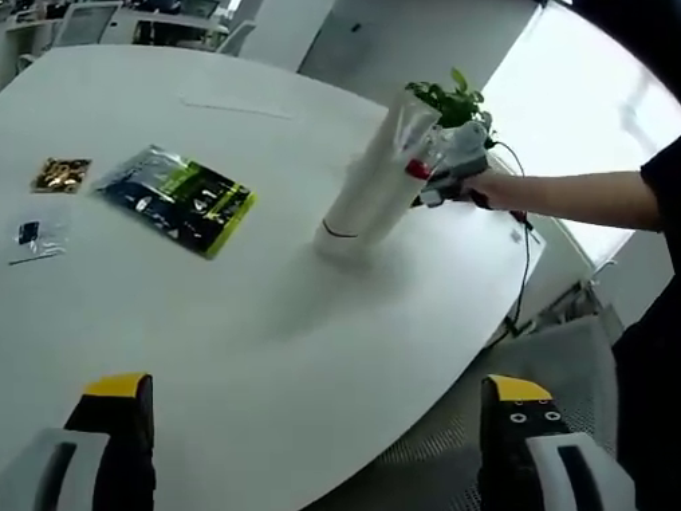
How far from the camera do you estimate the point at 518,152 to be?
196.7cm

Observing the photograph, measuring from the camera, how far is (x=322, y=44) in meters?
2.947

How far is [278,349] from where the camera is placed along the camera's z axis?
0.207 metres

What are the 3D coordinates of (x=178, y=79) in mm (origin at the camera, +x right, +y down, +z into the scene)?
(-353, -395, 468)

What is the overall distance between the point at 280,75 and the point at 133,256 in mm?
972

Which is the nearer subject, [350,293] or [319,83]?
[350,293]

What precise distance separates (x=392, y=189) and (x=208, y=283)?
7.49 inches

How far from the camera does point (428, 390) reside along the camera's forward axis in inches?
9.82

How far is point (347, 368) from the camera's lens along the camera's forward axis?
0.743ft

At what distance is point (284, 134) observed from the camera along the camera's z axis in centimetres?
48.9

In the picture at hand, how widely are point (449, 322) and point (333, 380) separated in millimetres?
200

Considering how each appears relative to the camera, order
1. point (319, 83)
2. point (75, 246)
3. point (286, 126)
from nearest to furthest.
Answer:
1. point (75, 246)
2. point (286, 126)
3. point (319, 83)

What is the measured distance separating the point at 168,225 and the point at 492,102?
2677mm

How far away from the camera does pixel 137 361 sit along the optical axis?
0.142 meters

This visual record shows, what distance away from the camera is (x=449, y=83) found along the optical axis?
7.131 feet

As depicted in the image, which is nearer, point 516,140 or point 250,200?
point 250,200

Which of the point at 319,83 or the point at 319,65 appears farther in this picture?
the point at 319,65

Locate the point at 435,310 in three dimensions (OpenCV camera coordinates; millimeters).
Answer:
(122, 70, 346)

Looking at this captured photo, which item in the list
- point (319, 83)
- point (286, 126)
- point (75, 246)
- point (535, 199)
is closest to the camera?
point (75, 246)

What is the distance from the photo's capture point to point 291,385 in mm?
191

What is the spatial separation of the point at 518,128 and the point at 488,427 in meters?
2.616

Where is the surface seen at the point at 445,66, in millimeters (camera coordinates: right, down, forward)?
(1043, -1788, 2139)

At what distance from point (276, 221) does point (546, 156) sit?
245.9cm
